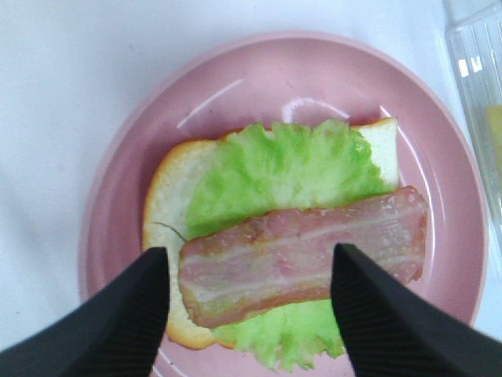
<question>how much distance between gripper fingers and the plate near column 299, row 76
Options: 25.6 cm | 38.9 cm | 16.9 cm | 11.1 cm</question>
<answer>11.1 cm</answer>
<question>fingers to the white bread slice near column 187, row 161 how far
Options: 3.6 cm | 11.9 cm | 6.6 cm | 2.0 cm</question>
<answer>6.6 cm</answer>
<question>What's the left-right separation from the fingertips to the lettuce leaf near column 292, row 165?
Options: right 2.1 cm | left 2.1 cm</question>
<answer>right 2.1 cm</answer>
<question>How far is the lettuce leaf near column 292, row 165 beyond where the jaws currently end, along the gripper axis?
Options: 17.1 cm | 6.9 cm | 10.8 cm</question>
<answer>6.9 cm</answer>
